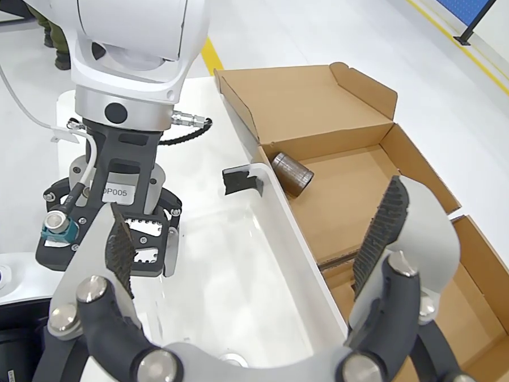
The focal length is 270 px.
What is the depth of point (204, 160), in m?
0.497
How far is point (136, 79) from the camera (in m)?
0.198
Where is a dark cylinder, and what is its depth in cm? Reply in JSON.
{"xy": [293, 172], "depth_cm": 46.1}
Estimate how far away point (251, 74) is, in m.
0.630
